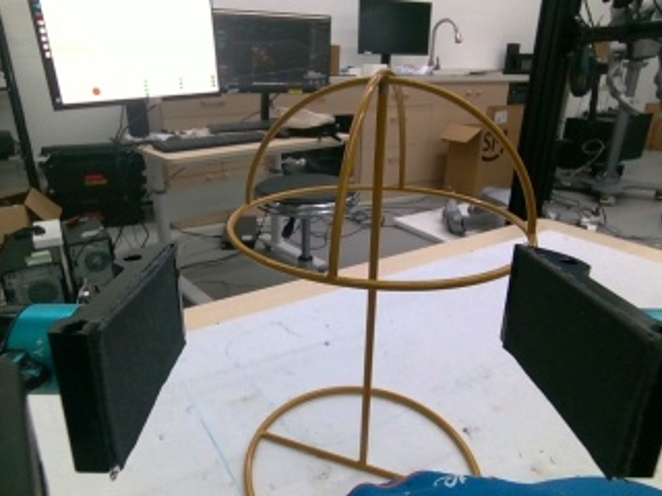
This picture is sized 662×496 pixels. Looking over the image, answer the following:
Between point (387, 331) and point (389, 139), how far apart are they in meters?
2.890

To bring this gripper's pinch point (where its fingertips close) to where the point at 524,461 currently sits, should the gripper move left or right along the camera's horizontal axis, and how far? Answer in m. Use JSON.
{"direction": "right", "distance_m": 0.134}

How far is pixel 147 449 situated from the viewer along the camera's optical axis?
321mm

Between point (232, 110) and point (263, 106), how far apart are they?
0.605m

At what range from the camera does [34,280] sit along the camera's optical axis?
131.3 cm

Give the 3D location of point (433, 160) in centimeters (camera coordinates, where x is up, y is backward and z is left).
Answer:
(66.0, -343.6, -76.1)

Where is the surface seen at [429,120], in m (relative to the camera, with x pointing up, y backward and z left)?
(0.920, -3.301, -0.703)

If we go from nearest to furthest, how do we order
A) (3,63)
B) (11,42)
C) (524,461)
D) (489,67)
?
(524,461) < (3,63) < (11,42) < (489,67)

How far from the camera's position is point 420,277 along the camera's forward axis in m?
0.599

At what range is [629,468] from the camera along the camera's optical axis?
0.230 feet

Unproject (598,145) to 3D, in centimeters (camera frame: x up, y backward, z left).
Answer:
(77.2, -351.0, -201.0)

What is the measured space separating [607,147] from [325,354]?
3.787 metres

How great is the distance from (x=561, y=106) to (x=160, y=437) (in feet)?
5.078

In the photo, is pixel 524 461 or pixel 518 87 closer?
pixel 524 461

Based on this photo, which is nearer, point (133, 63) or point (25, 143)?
point (133, 63)

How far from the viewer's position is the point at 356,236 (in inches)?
101.36

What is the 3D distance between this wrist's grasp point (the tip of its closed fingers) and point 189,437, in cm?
28.1

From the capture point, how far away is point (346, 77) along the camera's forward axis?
9.475 ft

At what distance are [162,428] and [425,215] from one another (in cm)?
266.6

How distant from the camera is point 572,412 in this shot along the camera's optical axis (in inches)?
3.24

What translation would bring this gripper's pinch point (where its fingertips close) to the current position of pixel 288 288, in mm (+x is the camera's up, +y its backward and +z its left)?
(-44, -455, 56)

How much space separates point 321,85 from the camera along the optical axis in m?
2.045

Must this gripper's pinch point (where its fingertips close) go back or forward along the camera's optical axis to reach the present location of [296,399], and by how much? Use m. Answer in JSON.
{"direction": "forward", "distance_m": 0.256}

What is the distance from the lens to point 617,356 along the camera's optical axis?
71 millimetres

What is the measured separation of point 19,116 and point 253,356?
108.86 inches

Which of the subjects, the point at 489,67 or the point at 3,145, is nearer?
the point at 3,145

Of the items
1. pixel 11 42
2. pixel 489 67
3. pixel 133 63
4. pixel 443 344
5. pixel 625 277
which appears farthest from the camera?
pixel 489 67
